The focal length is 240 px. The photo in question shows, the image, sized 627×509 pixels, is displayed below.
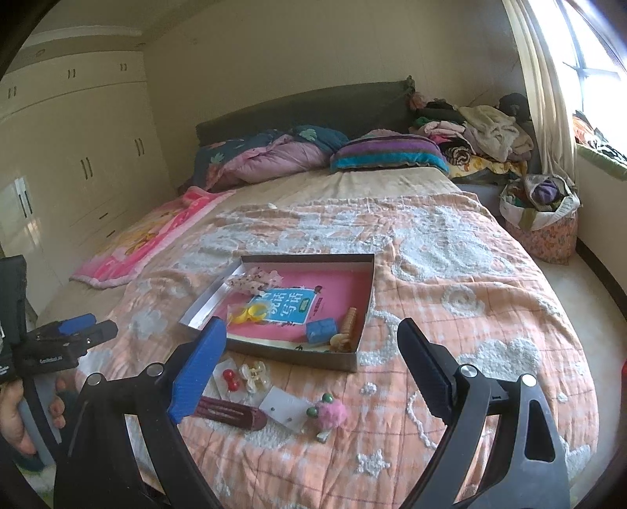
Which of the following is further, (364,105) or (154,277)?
(364,105)

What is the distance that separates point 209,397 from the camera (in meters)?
0.267

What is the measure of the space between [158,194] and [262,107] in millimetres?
1623

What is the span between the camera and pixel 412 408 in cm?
21.7

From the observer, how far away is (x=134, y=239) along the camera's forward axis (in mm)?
1008

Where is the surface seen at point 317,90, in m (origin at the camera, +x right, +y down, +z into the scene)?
(0.053, -1.543, 1.849)

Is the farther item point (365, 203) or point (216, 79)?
point (216, 79)

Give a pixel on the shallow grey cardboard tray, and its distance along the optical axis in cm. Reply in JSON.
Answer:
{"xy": [275, 352], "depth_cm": 29.8}

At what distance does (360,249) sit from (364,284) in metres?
0.135

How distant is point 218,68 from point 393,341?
2870mm

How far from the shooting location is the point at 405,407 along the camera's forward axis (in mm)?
220

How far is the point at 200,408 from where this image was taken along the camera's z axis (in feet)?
0.824

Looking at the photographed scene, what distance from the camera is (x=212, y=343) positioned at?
0.098 meters

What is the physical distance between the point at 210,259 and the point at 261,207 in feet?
1.112

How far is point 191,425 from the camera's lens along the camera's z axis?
23.5 centimetres

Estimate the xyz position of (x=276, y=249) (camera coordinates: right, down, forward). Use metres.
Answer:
(-0.089, -0.018, 0.610)

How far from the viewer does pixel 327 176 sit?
1206mm

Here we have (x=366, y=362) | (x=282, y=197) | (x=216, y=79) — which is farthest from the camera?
(x=216, y=79)
